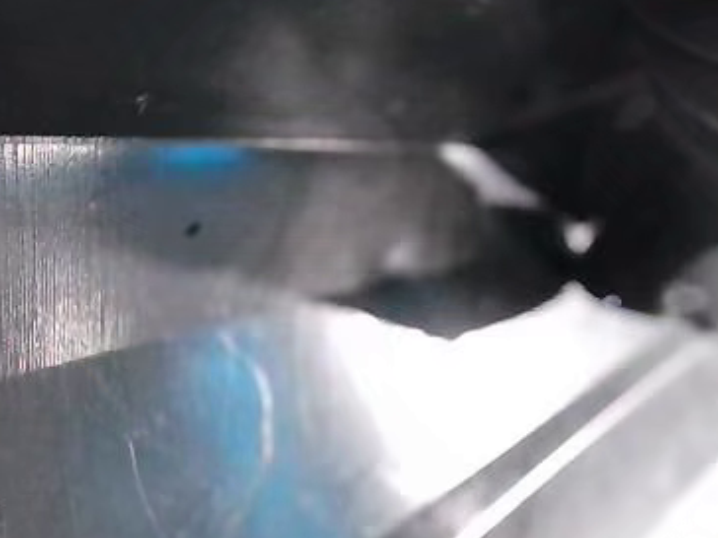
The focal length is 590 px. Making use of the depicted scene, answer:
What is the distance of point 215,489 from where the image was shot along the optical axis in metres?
0.121

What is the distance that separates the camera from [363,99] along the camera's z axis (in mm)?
156

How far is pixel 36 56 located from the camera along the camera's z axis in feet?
0.349

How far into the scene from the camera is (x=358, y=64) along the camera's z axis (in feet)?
0.475

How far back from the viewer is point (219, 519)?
4.41 inches

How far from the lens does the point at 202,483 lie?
11.9 centimetres

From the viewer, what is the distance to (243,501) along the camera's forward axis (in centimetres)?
12.2

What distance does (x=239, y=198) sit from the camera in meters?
0.146

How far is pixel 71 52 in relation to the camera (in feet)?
0.344
